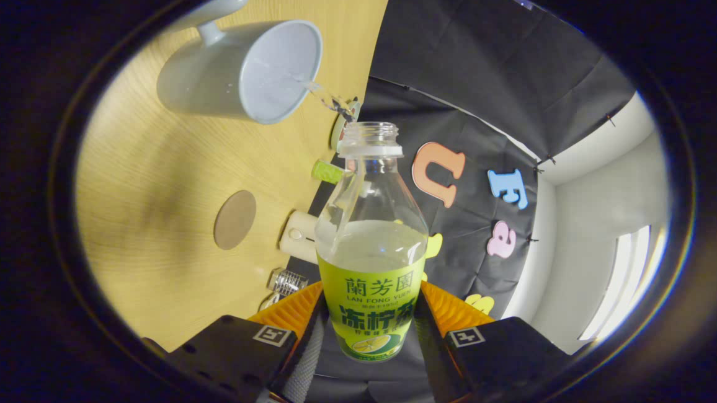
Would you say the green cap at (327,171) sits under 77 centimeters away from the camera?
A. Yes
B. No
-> A. Yes
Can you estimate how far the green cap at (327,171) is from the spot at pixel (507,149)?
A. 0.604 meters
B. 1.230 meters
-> B. 1.230 meters
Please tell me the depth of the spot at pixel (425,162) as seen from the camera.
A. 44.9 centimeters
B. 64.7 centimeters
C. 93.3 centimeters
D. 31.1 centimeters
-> C. 93.3 centimeters
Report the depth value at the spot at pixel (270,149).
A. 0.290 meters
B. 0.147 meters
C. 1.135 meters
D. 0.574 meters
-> A. 0.290 meters
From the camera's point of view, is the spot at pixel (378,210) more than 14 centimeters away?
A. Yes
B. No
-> B. No
